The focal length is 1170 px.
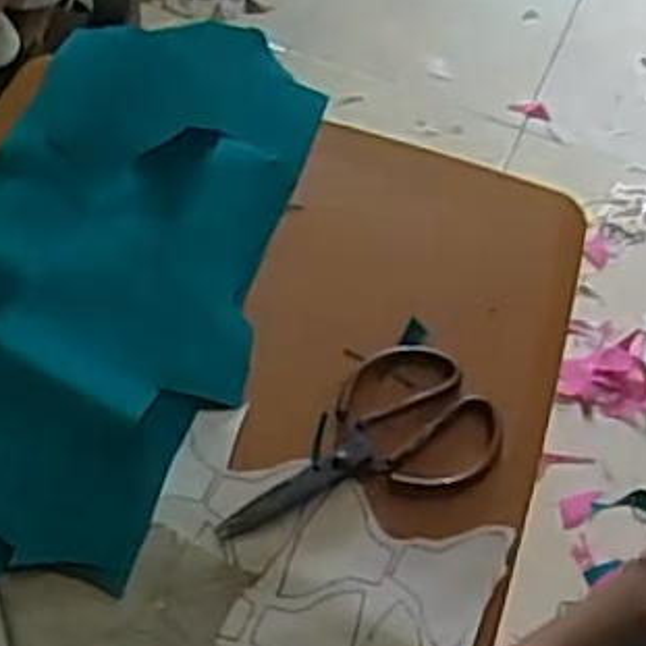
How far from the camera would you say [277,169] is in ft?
2.917

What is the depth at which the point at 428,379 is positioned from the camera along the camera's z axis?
803 millimetres

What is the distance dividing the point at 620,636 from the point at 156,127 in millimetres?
566

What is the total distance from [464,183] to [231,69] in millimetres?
206

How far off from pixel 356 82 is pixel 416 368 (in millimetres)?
1139

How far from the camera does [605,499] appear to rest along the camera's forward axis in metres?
1.571

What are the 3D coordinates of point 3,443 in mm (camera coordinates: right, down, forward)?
(-211, 79, 751)

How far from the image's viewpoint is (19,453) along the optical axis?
74.8 cm

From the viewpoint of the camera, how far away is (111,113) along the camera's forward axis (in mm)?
887

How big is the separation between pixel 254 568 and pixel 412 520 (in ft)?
0.348

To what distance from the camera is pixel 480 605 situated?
72.0 cm

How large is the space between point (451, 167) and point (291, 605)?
1.194ft

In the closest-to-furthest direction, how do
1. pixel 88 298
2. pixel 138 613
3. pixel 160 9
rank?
pixel 138 613 < pixel 88 298 < pixel 160 9

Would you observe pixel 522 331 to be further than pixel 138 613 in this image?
Yes

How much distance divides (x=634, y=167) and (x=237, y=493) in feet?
4.179

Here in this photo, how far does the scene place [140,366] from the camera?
788 millimetres

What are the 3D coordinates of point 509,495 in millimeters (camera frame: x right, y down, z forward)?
(119, 112, 762)

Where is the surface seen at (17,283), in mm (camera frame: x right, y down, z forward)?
(-214, -28, 803)

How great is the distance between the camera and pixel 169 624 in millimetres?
701

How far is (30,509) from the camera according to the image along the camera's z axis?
728mm

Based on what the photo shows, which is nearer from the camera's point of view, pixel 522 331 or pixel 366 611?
pixel 366 611

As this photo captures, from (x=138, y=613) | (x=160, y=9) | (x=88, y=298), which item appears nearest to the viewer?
(x=138, y=613)

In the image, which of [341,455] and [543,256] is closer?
[341,455]
